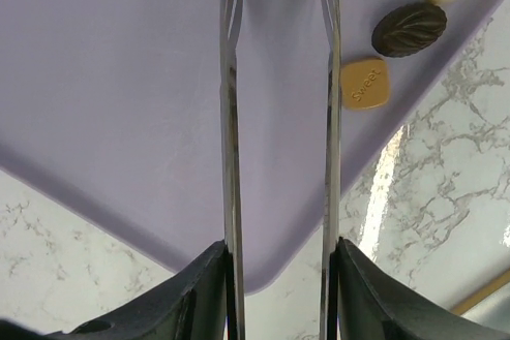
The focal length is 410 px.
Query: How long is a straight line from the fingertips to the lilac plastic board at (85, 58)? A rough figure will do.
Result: 16 centimeters
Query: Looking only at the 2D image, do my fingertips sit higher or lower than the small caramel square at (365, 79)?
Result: lower
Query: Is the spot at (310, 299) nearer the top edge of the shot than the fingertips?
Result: no
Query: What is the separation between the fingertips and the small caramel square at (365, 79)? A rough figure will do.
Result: 11 centimeters
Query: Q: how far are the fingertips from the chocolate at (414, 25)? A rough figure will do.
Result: 13 centimeters
